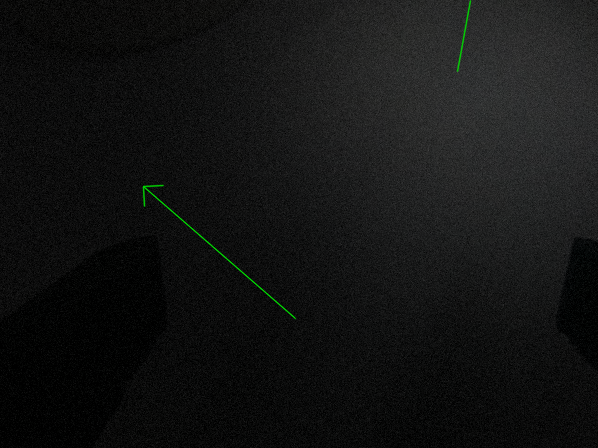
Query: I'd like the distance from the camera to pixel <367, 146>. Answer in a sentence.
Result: From the viewpoint of this photo, pixel <367, 146> is 17.5 cm away.
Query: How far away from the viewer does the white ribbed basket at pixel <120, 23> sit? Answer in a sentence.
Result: Relative to the camera, the white ribbed basket at pixel <120, 23> sits at a depth of 19.2 cm.
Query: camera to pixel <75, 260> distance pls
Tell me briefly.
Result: The depth of pixel <75, 260> is 14.5 cm.
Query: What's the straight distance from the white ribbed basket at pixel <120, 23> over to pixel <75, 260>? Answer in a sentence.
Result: Going straight from the white ribbed basket at pixel <120, 23> to pixel <75, 260> covers 11.5 cm.
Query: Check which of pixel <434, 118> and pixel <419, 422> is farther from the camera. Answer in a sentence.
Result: Of pixel <434, 118> and pixel <419, 422>, the more distant from the viewpoint is pixel <434, 118>.
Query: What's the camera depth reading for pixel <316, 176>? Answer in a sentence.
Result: Relative to the camera, pixel <316, 176> sits at a depth of 16.6 cm.
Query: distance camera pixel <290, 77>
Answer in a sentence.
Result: In this image, the depth of pixel <290, 77> is roughly 20.2 cm.
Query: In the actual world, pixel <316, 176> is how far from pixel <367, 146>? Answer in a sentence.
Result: The real-world distance between pixel <316, 176> and pixel <367, 146> is approximately 2.8 cm.
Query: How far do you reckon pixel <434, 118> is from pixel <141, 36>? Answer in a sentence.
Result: In the real scene, pixel <434, 118> and pixel <141, 36> are separated by 14.6 cm, point to point.
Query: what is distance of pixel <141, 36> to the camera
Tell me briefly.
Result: The camera depth at pixel <141, 36> is 20.0 cm.
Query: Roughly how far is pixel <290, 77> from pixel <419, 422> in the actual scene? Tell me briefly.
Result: Pixel <290, 77> and pixel <419, 422> are 16.2 cm apart.
